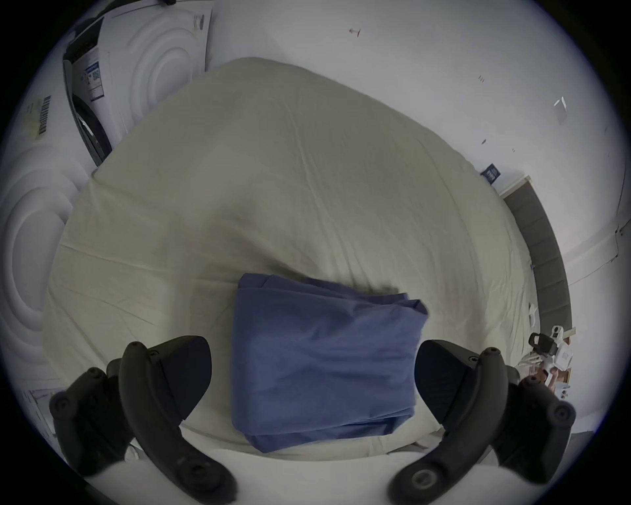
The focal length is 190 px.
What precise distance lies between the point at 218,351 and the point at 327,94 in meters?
0.623

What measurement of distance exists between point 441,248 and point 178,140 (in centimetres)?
50.5

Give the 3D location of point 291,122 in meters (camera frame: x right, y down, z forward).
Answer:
(-0.047, -0.250, 0.297)

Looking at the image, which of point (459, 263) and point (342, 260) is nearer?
point (342, 260)

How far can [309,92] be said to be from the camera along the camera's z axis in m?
0.378

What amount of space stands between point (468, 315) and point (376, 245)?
268mm

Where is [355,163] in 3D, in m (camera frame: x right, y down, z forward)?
(0.071, -0.162, 0.308)

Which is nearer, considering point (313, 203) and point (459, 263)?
point (313, 203)

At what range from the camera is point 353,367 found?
0.143 metres

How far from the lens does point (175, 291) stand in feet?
0.499

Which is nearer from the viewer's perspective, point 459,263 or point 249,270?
point 249,270

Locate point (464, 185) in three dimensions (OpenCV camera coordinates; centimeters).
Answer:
(56.8, -25.9, 53.1)

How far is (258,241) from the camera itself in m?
0.201

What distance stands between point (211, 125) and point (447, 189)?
591 millimetres

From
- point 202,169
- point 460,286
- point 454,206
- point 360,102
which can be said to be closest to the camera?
point 202,169

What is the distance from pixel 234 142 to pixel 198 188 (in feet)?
0.331

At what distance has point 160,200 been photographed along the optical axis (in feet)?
0.565

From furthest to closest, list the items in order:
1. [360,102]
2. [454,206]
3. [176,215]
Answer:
[360,102] → [454,206] → [176,215]

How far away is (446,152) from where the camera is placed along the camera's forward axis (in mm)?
606

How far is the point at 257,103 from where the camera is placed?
0.291 m

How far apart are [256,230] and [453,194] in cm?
54.7

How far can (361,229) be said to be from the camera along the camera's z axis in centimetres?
25.6

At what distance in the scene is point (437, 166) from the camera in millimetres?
474
